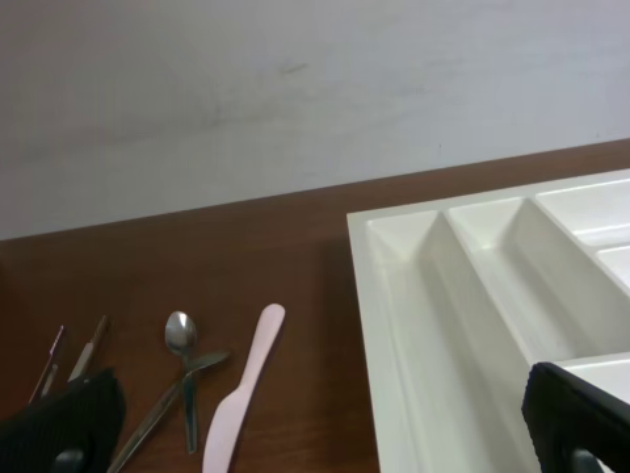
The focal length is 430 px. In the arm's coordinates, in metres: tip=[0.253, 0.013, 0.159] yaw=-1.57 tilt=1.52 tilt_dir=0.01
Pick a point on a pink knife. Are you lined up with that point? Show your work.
Pink knife: at (227, 419)
Where the gripper would land, going straight down: below the picture
Error right in the picture ≈ -0.099 m
Error up in the picture ≈ 0.132 m
Picture right, in the arm's axes = (cos(yaw), sin(yaw)) = (cos(-1.57), sin(-1.57)) = (0.001, -1.000)
Picture up, in the arm's axes = (-sin(yaw), cos(yaw)) = (1.000, 0.001)
Move = error right × picture right + error up × picture up = -0.099 × (0.001, -1.000) + 0.132 × (1.000, 0.001) = (0.132, 0.099) m
New position = tip + move = (0.253, 0.013) + (0.132, 0.099) = (0.385, 0.112) m
Distance to move = √(0.132² + 0.099²) = 0.165 m
Lined up (within 0.02 m)? 0.165 ≥ 0.02, so no
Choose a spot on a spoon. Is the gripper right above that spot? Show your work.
Spoon: at (181, 330)
Where the gripper would land, going straight down: below the picture
Error right in the picture ≈ -0.153 m
Error up in the picture ≈ 0.215 m
Picture right, in the arm's axes = (cos(yaw), sin(yaw)) = (cos(-1.57), sin(-1.57)) = (0.001, -1.000)
Picture up, in the arm's axes = (-sin(yaw), cos(yaw)) = (1.000, 0.001)
Move = error right × picture right + error up × picture up = -0.153 × (0.001, -1.000) + 0.215 × (1.000, 0.001) = (0.215, 0.153) m
New position = tip + move = (0.253, 0.013) + (0.215, 0.153) = (0.468, 0.166) m
Distance to move = √(0.215² + 0.153²) = 0.264 m
Lined up (within 0.02 m)? 0.264 ≥ 0.02, so no
